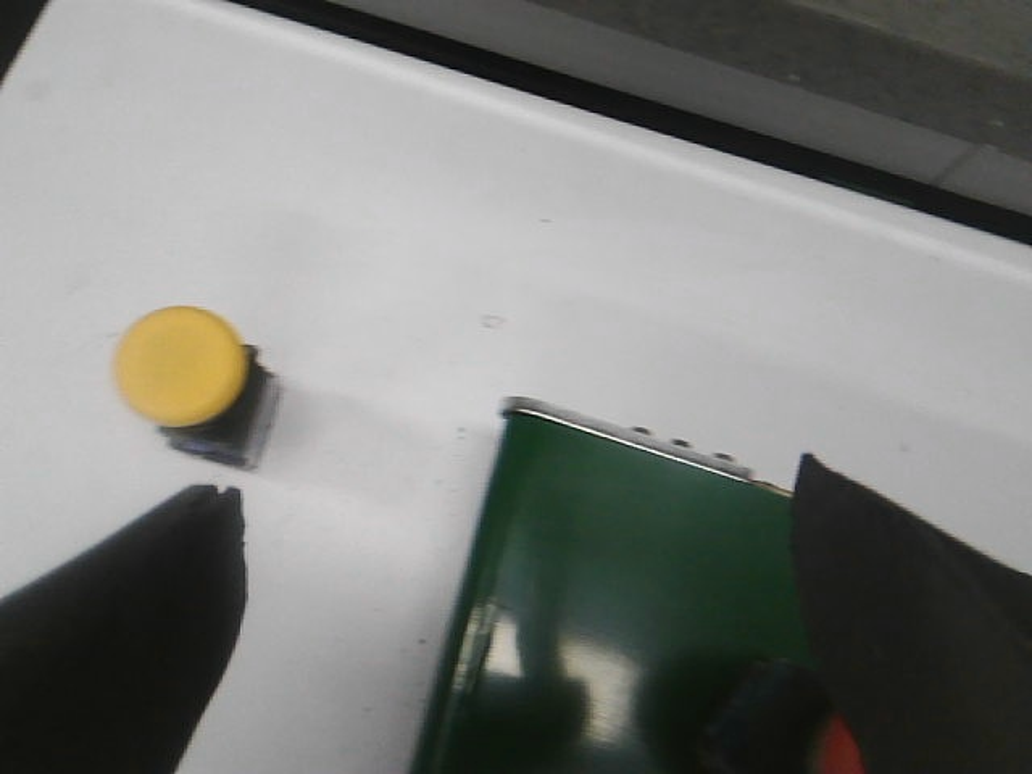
Question: Check whether the yellow button at (181, 362) measures more than 0.08 m from side to side.
Answer: No.

